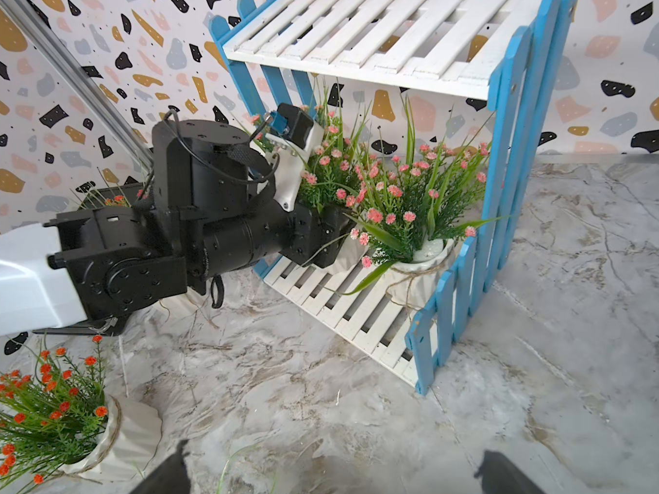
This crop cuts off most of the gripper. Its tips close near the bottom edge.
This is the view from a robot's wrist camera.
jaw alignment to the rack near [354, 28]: Right 1 cm and up 14 cm.
